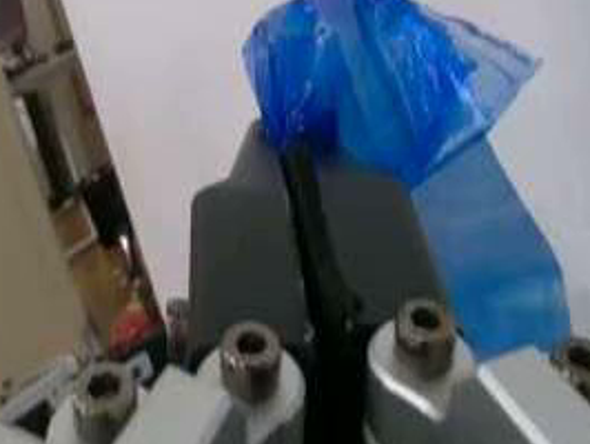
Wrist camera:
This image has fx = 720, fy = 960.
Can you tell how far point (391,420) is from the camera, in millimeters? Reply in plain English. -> Point (391,420) lies at roughly 93 mm from the camera.
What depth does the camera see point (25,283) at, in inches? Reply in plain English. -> The distance between the lens and point (25,283) is 83.5 in.
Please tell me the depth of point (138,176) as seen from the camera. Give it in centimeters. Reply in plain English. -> The z-distance from the camera to point (138,176) is 93.8 cm.
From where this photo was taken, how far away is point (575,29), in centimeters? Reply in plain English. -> The depth of point (575,29) is 46.4 cm.
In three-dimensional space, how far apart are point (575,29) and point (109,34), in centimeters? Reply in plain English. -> Going straight from point (575,29) to point (109,34) covers 58.1 cm.
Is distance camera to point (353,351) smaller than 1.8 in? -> no
